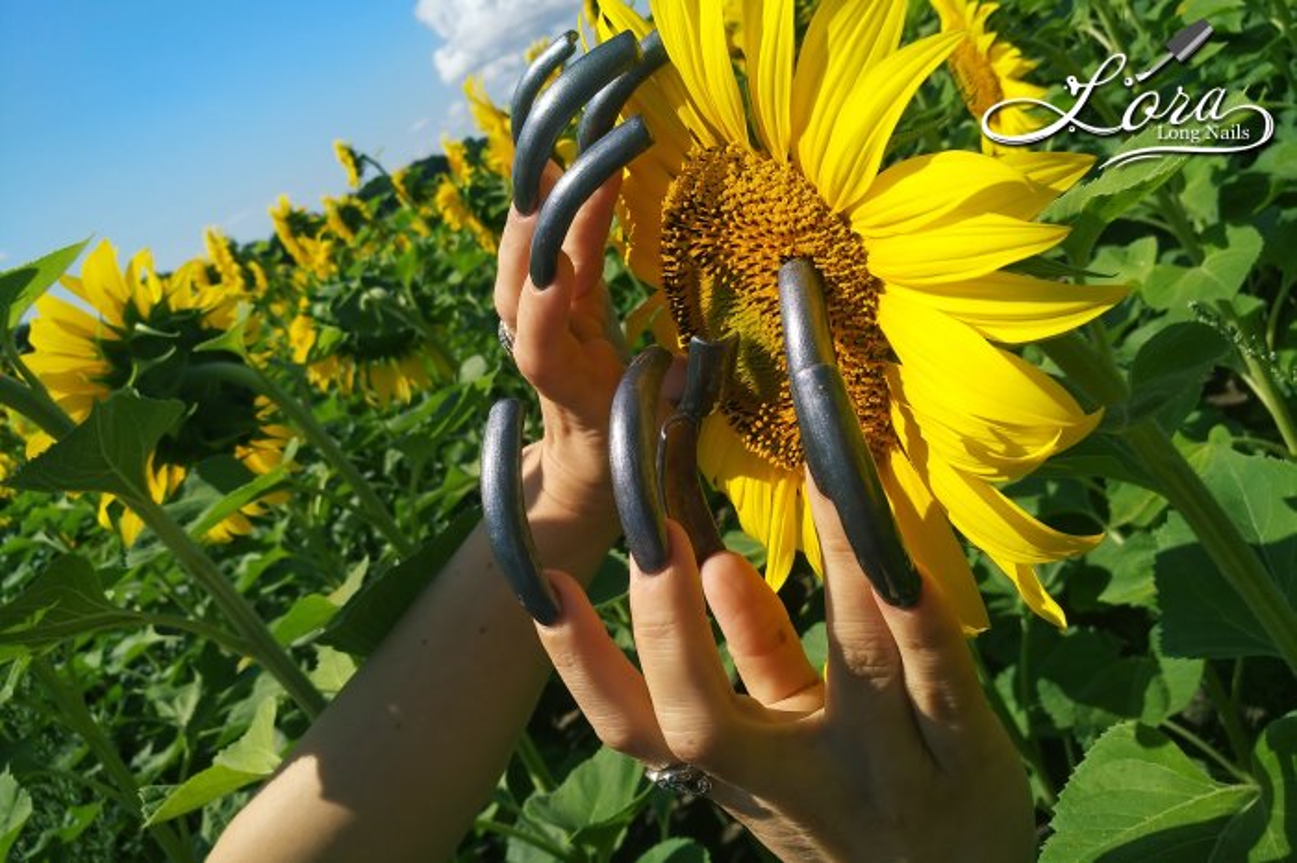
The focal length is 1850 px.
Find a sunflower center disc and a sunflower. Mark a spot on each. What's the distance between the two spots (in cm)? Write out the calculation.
Sunflower center disc: pixel (740, 289), depth ≈ 66.2 cm
Sunflower: pixel (152, 367), depth ≈ 122.8 cm
Difference in the image plane ≈ 36.2 cm
Depth difference = 122.8 - 66.2 = 56.6 cm
Distance = √(difference in the image plane² + depth difference²) = √(36.2² + 56.6²) = 67.2 cm
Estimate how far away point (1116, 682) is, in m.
1.214
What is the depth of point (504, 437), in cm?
64.5
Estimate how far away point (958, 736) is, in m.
0.639
